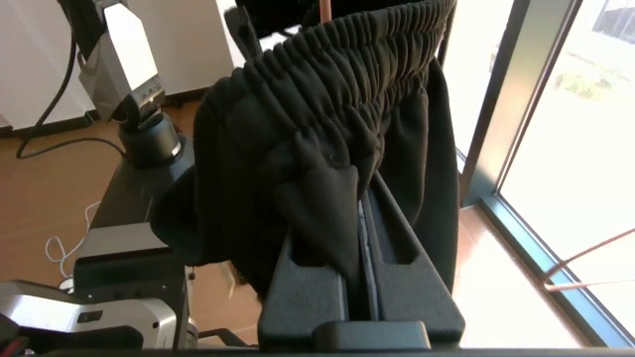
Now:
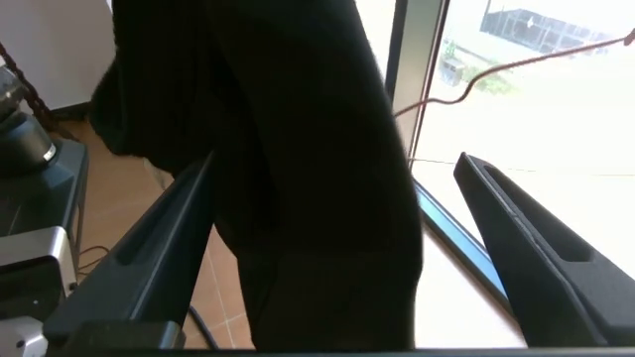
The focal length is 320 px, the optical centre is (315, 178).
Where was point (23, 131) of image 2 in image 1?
[159, 129]
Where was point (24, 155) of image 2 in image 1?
[156, 149]
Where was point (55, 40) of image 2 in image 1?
[167, 35]
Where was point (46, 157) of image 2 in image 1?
[173, 152]
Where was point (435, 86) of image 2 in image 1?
[543, 99]
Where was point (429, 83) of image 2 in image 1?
[537, 96]
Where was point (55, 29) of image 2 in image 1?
[168, 25]
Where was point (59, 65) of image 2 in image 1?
[167, 57]
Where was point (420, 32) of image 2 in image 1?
[536, 39]
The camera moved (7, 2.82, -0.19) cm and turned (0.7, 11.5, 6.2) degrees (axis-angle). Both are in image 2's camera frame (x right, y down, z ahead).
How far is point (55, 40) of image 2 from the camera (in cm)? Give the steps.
In image 1: (167, 35)
Lens distortion: small
Without the rotation = (167, 35) rotated by (-0.7, -11.5, -6.2) degrees = (64, 44)
Shift in x = 64 − 55 = 9 px, too small to triangulate
Estimated depth ≈ 191.4 cm
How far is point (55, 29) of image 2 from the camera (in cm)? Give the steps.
In image 1: (168, 25)
Lens distortion: small
Without the rotation = (168, 25) rotated by (-0.7, -11.5, -6.2) degrees = (64, 33)
Shift in x = 64 − 55 = 9 px, too small to triangulate
Estimated depth ≈ 188.1 cm
